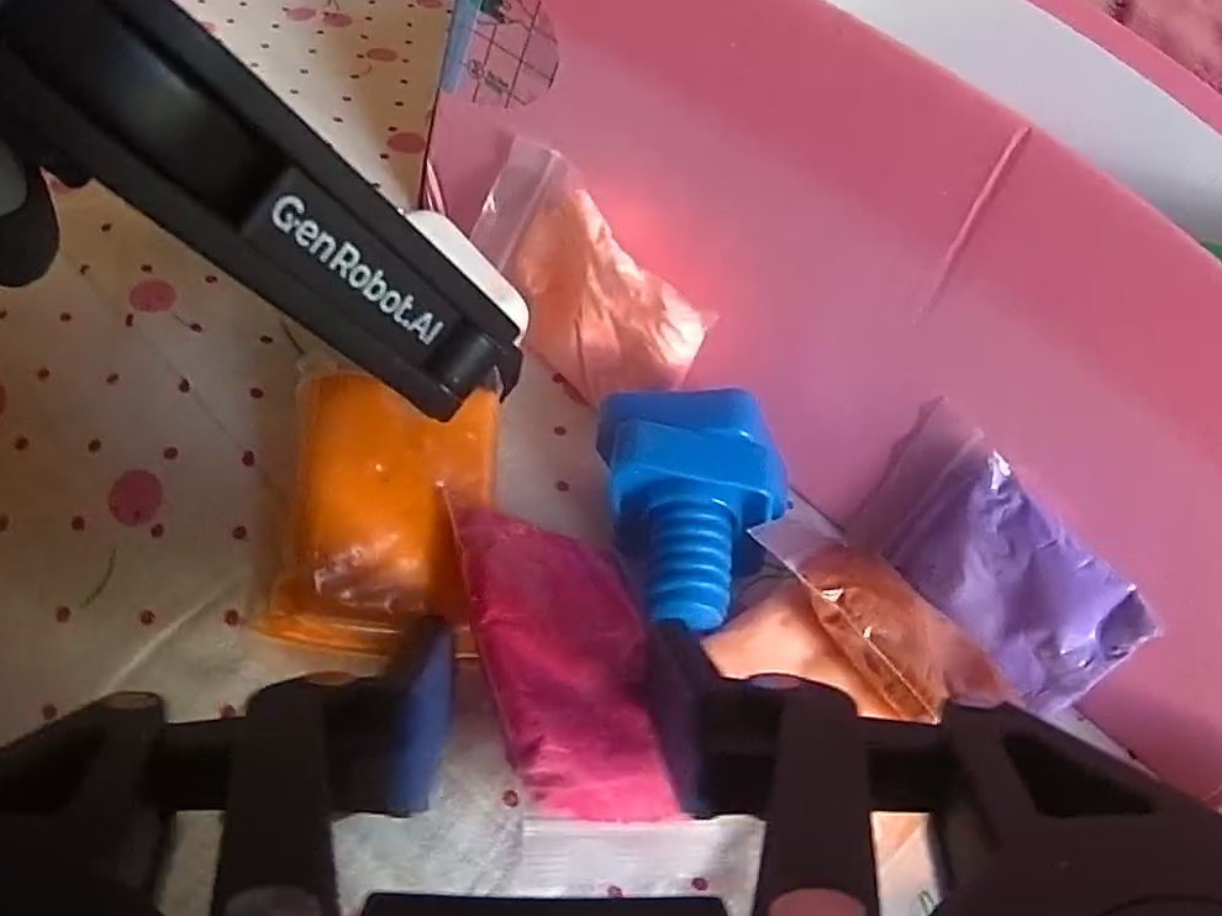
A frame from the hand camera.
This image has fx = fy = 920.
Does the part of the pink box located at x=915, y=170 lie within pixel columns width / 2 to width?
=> yes
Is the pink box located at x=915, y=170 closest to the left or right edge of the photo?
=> right
